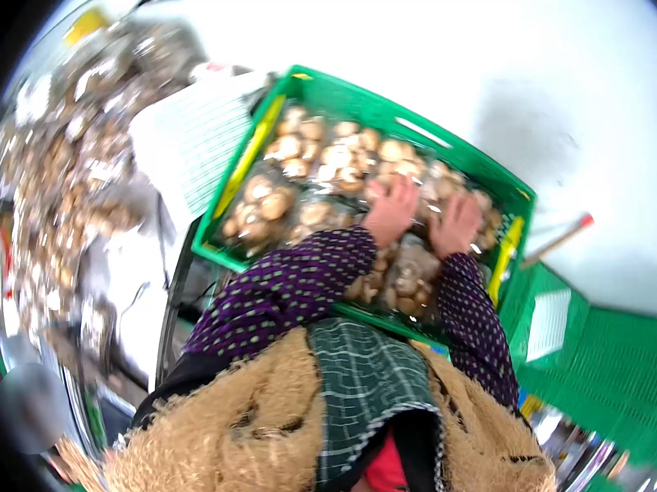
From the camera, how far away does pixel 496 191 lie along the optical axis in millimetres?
487

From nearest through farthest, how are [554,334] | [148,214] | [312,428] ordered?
[312,428]
[148,214]
[554,334]

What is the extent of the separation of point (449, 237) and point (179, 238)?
1.838 ft

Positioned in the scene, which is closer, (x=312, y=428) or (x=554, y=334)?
(x=312, y=428)

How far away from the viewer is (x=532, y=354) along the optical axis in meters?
1.167

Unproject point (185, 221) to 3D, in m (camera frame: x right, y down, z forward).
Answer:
(-0.294, -0.052, 0.455)

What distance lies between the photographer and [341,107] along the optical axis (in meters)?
0.513

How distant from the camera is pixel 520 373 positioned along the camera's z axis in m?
1.043

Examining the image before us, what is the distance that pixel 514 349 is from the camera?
0.701m

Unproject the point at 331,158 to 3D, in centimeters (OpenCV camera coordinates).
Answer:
(0.3, -17.9, 49.3)

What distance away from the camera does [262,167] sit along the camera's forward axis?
0.471 meters

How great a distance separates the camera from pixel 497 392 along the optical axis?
0.737 feet

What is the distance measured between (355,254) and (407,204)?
155mm

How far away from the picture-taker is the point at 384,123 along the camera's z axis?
48.1 centimetres

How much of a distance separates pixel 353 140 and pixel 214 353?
0.470m

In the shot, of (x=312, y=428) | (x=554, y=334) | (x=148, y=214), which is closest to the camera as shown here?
(x=312, y=428)

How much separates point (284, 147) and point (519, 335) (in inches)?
39.27

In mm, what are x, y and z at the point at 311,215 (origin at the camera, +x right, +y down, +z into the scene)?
(-34, -60, 490)

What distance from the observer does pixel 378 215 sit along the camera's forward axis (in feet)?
1.429

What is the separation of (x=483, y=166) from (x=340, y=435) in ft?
1.813

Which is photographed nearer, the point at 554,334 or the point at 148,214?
the point at 148,214

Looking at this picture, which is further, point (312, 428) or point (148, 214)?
point (148, 214)

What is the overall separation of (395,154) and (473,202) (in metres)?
0.204
